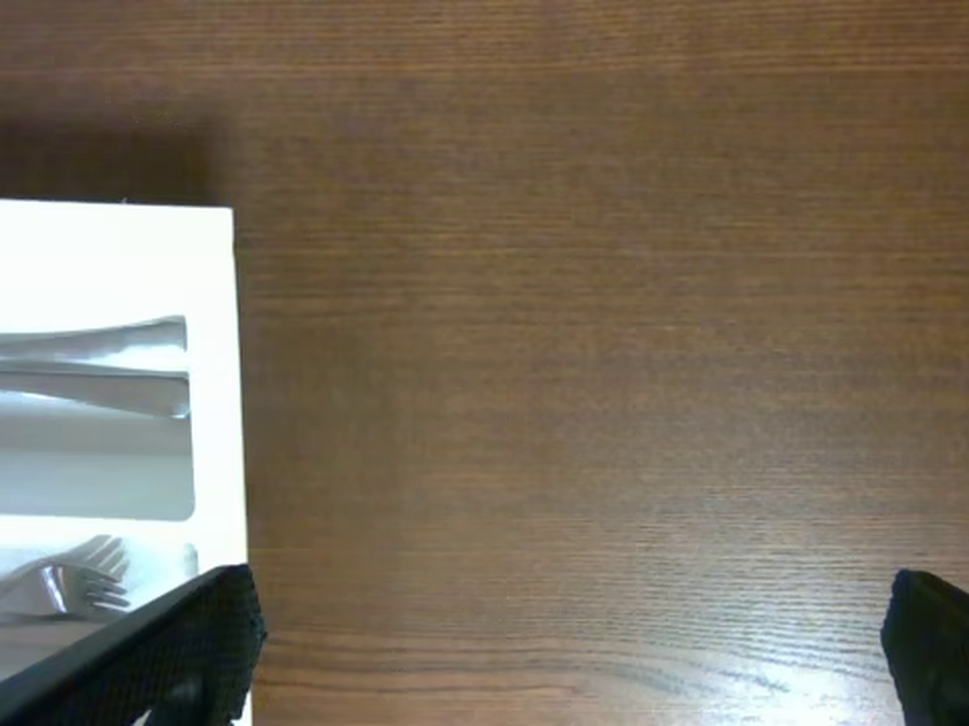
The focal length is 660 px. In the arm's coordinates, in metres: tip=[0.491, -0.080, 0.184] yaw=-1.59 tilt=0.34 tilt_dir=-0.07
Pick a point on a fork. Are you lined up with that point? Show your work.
Fork: at (57, 591)
Going straight down, the gripper lands at: (559, 400)
Gap right in the image ≈ -0.222 m
Gap up in the image ≈ -0.088 m
Image right, in the arm's axes = (cos(yaw), sin(yaw)) = (cos(-1.59), sin(-1.59)) = (-0.019, -1.000)
Image up, in the arm's axes = (-sin(yaw), cos(yaw)) = (1.000, -0.019)
Move = gap right × image right + gap up × image up = -0.222 × (-0.019, -1.000) + (-0.088) × (1.000, -0.019) = (-0.084, 0.224) m
New position = tip + move = (0.491, -0.080) + (-0.084, 0.224) = (0.407, 0.144) m
Length of the move = √((-0.084)² + 0.224²) = 0.239 m
Lined up (within 0.02 m)? 0.239 ≥ 0.02, so no
